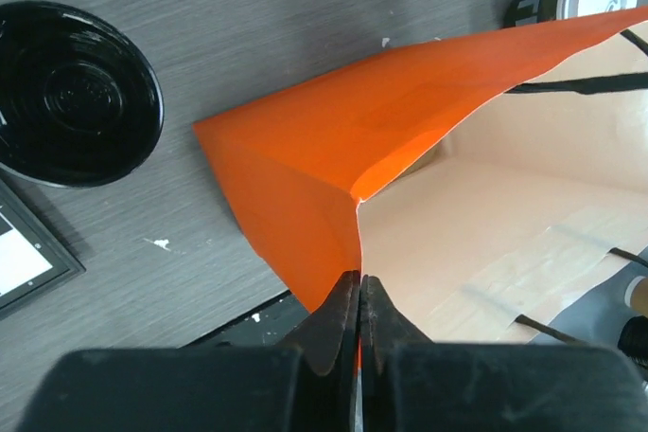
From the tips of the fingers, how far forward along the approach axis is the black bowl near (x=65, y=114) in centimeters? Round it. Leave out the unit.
16

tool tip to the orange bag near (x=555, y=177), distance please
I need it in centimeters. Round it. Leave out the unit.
26

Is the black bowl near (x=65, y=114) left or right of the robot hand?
left

